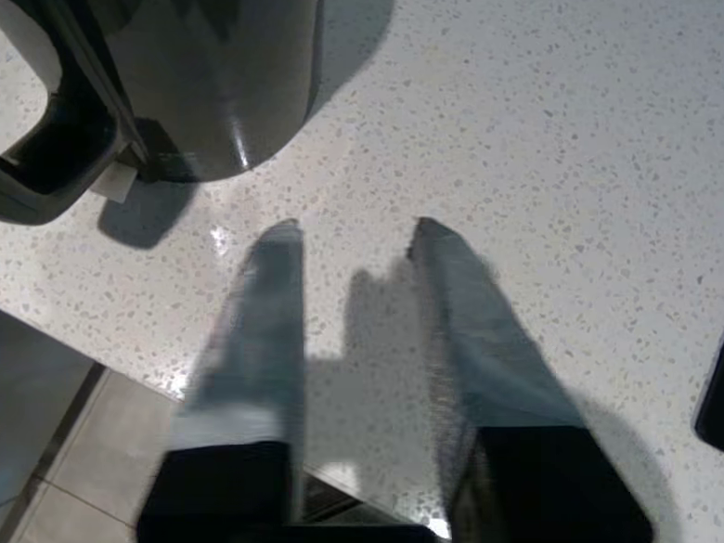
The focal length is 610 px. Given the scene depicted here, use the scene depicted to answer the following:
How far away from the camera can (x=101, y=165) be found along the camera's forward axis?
0.227 metres

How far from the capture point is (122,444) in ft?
3.490

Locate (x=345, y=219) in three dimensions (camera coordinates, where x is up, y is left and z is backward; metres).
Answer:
(0.027, 0.009, -0.316)

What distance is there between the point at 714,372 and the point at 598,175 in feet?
0.383

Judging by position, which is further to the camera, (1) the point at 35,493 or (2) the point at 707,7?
(1) the point at 35,493

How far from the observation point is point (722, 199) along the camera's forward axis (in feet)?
1.112

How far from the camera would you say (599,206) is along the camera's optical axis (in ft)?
1.089

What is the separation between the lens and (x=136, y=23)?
172mm

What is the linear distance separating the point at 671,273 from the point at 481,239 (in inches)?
4.00

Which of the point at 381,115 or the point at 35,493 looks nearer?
the point at 381,115

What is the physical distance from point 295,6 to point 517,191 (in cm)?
16.2

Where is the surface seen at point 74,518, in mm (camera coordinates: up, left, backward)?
(-448, 519, -1037)

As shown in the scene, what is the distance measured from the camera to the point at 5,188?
0.174 metres

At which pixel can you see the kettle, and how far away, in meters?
[212,40], 0.196 meters

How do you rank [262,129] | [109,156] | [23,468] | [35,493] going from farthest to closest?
1. [35,493]
2. [23,468]
3. [262,129]
4. [109,156]

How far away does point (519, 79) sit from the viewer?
0.339 metres

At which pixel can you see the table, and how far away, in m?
(544, 113), 0.337 m

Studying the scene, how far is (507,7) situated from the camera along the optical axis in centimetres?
34.5

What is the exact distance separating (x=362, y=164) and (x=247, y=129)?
2.92 inches
